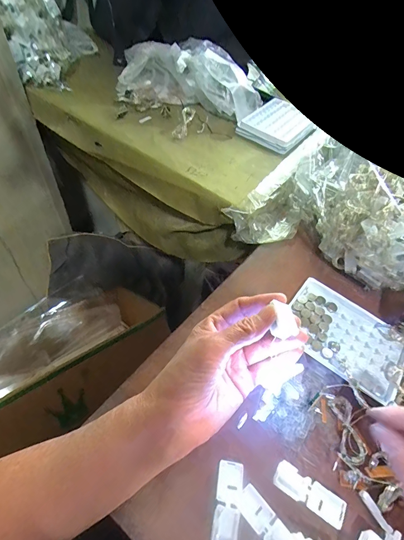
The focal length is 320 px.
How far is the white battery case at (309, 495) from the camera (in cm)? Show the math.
Edges: (276, 470), (344, 517)
Real size: about 6.6 cm
Size in the image = sqrt((344 - 276)^2 + (517 - 470)^2) = 83 px
Distance from the camera = focal length * real size / size in the image = 320 * 6.6 / 83 = 25.4 cm
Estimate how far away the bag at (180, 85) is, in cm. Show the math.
Edges: (117, 77), (262, 103)
Real size: about 25.3 cm
Size in the image = sqrt((262 - 117)^2 + (103 - 77)^2) = 147 px
Distance from the camera = focal length * real size / size in the image = 320 * 25.3 / 147 = 55.1 cm
